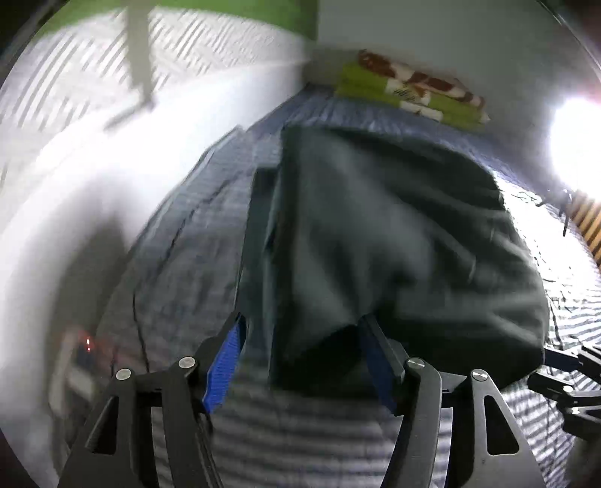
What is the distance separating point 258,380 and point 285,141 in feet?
0.769

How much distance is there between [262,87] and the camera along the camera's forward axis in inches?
25.61

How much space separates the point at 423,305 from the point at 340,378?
62 mm

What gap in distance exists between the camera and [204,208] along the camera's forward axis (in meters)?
0.397

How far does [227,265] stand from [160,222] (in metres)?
0.182

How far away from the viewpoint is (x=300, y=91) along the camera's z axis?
3.703 feet

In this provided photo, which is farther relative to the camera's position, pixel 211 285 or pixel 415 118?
pixel 415 118

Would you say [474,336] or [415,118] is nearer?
[474,336]

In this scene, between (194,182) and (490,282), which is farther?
(194,182)

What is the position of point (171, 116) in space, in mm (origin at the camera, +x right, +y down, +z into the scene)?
(-247, -256, 327)

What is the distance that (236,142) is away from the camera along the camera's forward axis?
0.575m

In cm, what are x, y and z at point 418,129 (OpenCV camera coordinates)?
(47.9, -51.5, 77.7)

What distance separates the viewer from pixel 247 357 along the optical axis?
0.775 feet

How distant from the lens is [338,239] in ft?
0.406

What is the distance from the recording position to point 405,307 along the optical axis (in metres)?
0.116

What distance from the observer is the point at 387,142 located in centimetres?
18.9
